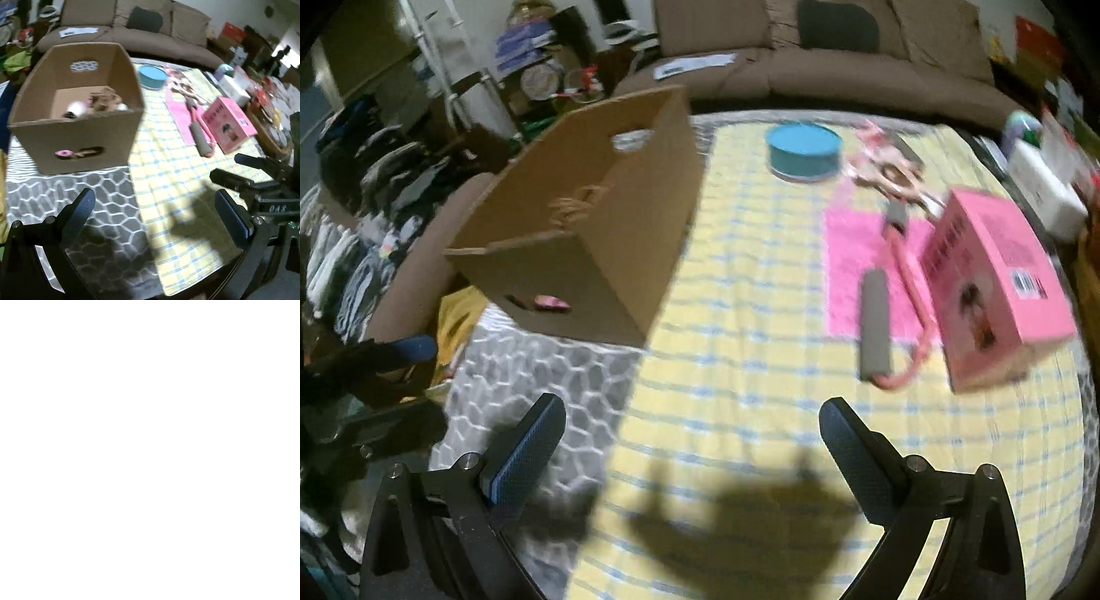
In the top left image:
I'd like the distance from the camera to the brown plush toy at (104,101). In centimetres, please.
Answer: Maybe 21 centimetres.
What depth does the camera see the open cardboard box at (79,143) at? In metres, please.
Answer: Maybe 0.18 metres.
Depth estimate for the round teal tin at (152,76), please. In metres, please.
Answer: It's about 0.44 metres away.
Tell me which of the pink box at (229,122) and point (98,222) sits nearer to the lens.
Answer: Pretty sure it's point (98,222).
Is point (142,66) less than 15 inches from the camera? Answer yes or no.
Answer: No
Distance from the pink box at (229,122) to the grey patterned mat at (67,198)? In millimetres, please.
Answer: ~438 millimetres
